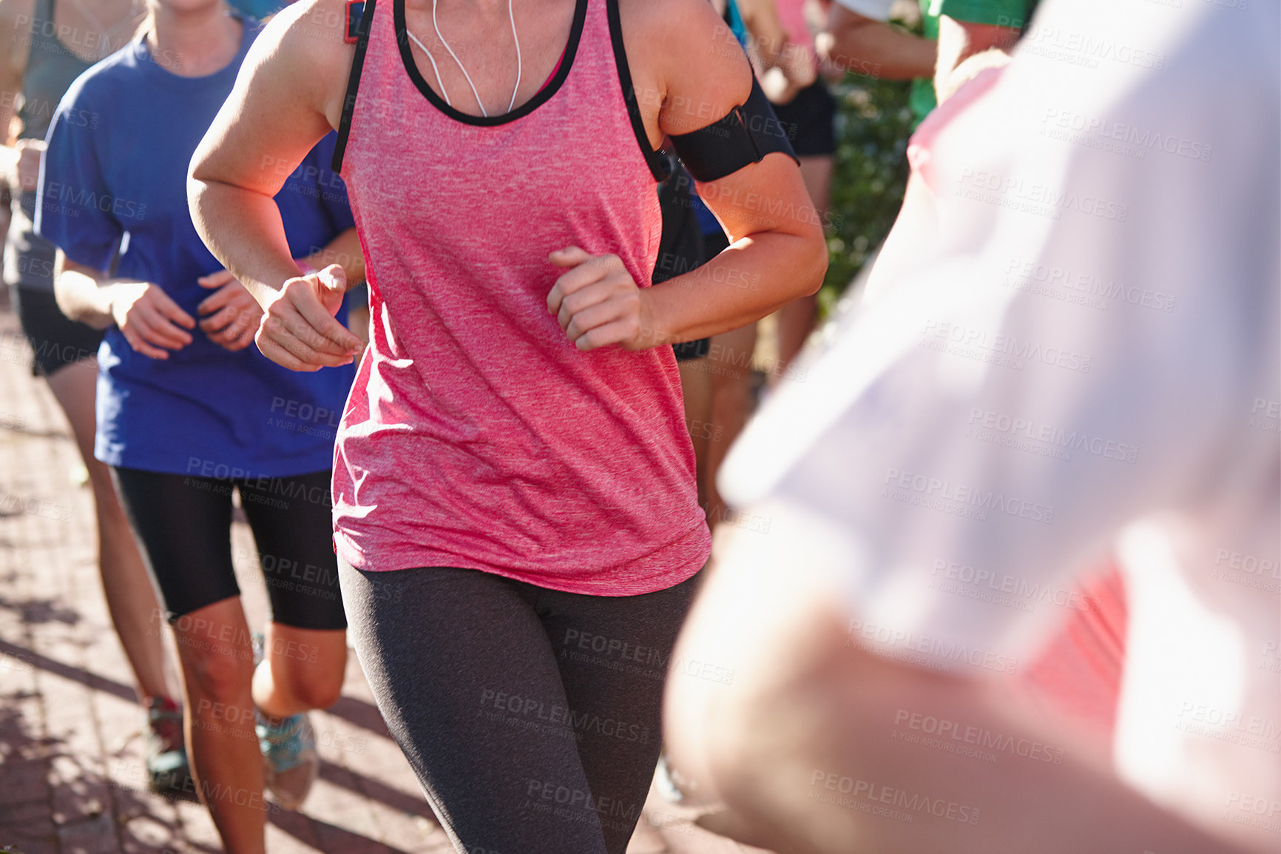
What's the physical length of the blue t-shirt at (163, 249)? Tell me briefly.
61 centimeters end to end.

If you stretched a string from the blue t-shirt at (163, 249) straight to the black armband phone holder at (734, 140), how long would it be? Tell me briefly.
It's about 96 centimeters.

